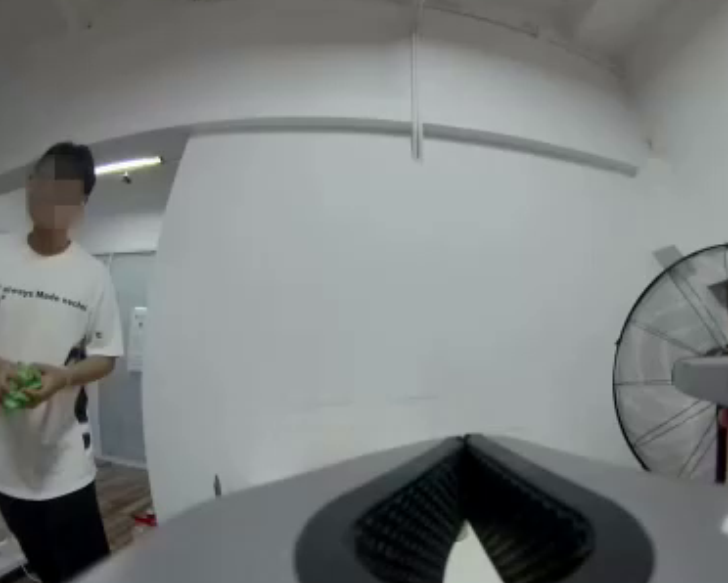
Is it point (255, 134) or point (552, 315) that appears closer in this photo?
point (552, 315)

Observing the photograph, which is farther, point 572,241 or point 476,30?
point 476,30

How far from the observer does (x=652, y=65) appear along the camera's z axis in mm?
965

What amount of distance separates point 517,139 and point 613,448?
1427 mm

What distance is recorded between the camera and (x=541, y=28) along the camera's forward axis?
126.4 centimetres

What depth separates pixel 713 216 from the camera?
726 mm

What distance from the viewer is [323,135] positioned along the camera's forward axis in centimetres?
118.2

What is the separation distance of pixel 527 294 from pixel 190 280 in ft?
4.064

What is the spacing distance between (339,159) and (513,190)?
0.731m

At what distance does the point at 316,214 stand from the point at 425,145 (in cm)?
53.9

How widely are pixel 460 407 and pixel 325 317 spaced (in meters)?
0.545

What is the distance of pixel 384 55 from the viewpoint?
1.235m

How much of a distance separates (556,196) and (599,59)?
133.2 centimetres

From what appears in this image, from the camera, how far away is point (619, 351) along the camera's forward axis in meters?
0.630

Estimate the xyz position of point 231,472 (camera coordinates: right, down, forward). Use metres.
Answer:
(-0.465, 0.583, 0.902)

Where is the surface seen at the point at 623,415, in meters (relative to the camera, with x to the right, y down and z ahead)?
(0.710, 0.366, 0.584)

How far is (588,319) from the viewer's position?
0.953 metres

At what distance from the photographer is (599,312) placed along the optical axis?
0.957 meters

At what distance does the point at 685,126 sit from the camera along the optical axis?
822 mm

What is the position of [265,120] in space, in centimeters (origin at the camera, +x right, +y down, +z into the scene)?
(-43.6, -69.5, 116.0)
